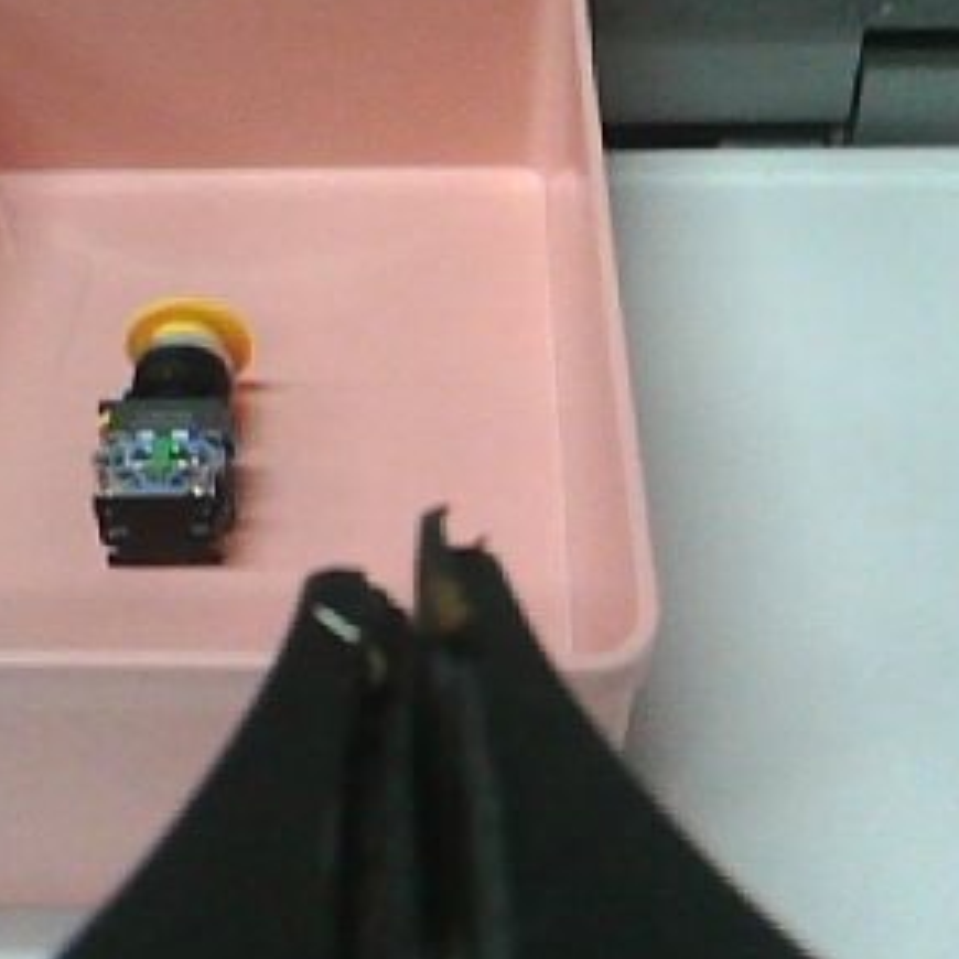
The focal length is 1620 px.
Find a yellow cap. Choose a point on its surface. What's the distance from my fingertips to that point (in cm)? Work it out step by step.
Where the fingertips would meet: at (418, 689), depth ≈ 11.7 cm
Yellow cap: at (176, 315), depth ≈ 49.3 cm
Ahead = object depth − fingertip depth = 49.3 − 11.7 = 37.6 cm
Right of the fingertips ≈ -6.3 cm
Down from the fingertips ≈ -1.0 cm
Straight-line distance = √(ahead² + right² + down²) = √(37.6² + (-6.3)² + (-1.0)²) = 38.1 cm
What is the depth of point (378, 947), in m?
0.074
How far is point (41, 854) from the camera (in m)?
0.358
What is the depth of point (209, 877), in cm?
7.6
